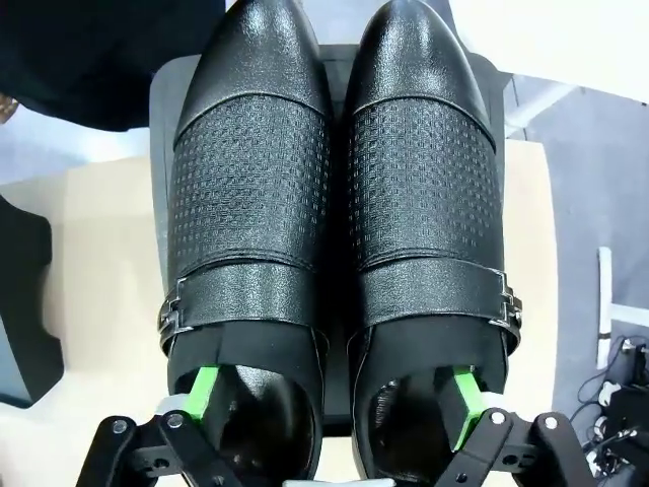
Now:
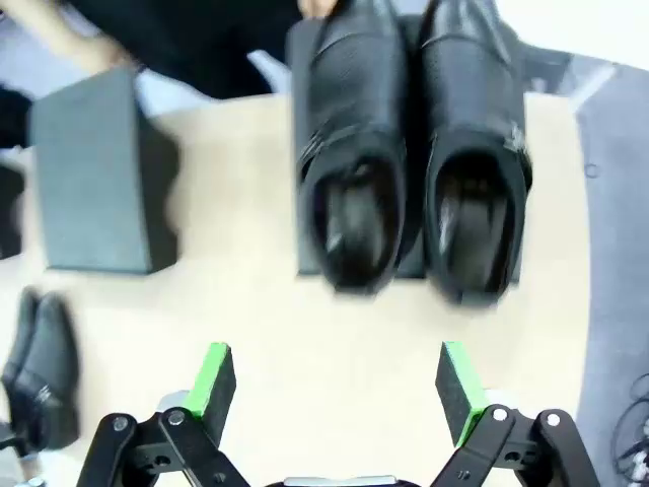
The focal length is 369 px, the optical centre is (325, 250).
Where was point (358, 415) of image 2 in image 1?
out of view
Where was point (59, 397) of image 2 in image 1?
out of view
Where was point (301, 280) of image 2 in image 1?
hidden
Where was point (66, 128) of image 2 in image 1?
out of view
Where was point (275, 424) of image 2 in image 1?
out of view
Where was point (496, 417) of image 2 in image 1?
on the gripper
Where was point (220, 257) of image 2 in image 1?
[111, 368]
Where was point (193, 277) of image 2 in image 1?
[85, 389]
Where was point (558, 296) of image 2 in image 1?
[521, 395]
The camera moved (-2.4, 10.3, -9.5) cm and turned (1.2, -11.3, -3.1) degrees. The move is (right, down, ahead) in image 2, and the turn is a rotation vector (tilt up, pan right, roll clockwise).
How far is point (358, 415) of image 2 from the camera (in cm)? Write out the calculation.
Match in image 1: out of view, so can't triangulate
Estimated depth ≈ 38.7 cm
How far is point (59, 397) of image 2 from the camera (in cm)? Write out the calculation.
Match in image 1: out of view, so can't triangulate
Estimated depth ≈ 42.9 cm
